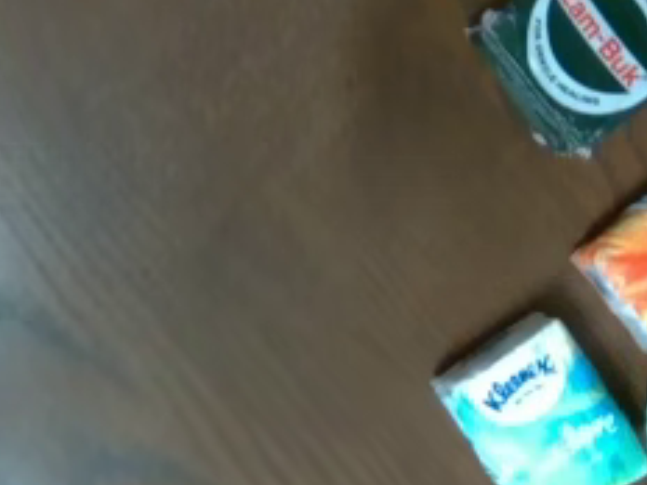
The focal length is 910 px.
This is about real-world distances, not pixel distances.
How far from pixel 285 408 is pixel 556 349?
0.106 meters

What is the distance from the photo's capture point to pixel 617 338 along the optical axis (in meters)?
0.390

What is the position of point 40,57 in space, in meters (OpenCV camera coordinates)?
(-0.108, -0.071, 0.337)

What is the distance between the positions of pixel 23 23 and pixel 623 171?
0.242 m

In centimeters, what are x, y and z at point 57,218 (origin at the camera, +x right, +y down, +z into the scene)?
(-10.4, -0.9, 34.4)

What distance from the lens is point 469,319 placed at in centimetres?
37.8

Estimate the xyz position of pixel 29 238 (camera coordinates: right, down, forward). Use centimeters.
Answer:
(-11.5, -0.2, 34.3)

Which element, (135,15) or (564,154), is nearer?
(135,15)

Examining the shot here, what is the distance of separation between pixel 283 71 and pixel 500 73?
8.2cm

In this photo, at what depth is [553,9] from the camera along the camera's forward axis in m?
0.346

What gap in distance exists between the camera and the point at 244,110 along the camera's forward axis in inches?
13.91

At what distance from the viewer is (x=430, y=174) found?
0.369 m

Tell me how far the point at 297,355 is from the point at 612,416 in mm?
120

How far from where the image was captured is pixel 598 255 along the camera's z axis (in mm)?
362

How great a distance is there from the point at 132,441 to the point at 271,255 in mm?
94

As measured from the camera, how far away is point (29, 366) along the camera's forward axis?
1.139 feet

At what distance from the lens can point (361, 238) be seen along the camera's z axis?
0.367m

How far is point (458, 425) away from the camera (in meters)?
0.383

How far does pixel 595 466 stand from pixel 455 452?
0.180ft
